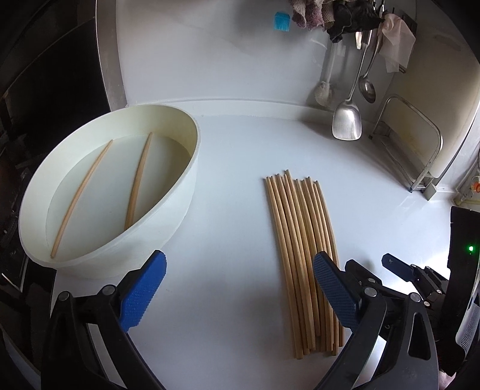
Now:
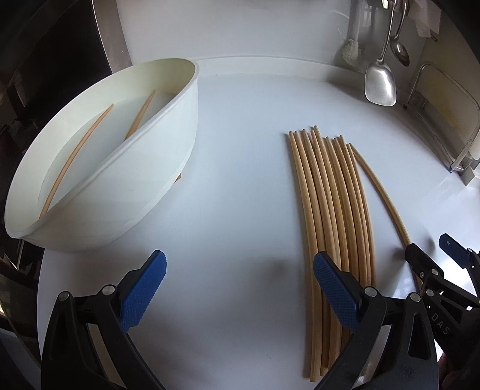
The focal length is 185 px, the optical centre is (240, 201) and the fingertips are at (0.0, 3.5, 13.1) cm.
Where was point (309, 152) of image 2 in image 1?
[282, 193]
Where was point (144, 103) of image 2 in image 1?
[144, 145]
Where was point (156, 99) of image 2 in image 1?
[154, 142]
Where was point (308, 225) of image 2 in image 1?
[283, 252]
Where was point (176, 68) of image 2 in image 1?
[171, 116]
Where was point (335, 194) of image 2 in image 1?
[302, 227]
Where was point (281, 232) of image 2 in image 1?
[261, 260]
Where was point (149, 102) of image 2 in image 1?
[149, 144]
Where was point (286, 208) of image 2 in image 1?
[265, 241]
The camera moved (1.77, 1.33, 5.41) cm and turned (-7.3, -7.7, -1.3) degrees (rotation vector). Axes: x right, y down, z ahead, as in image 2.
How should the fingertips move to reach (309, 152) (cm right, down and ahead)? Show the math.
In image 1: (282, 193)
Lens distortion: too large to triangulate
Estimated depth ≈ 18.1 cm
Right of the camera ≈ 7.3 cm
Down from the camera ≈ -5.1 cm
From the fingertips = (right, down, depth) - fingertips = (7.3, -5.1, 18.1) - (0.0, 3.5, 13.1) = (7.3, -8.6, 5.0) cm
Between the fingers? no
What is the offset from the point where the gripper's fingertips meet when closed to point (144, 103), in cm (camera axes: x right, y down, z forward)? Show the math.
In image 1: (144, 145)
Lens distortion: too large to triangulate
Estimated depth ≈ 21.5 cm
Right of the camera ≈ -13.9 cm
Down from the camera ≈ -14.2 cm
From the fingertips = (right, down, depth) - fingertips = (-13.9, -14.2, 21.5) - (0.0, 3.5, 13.1) = (-13.9, -17.7, 8.4) cm
Between the fingers? no
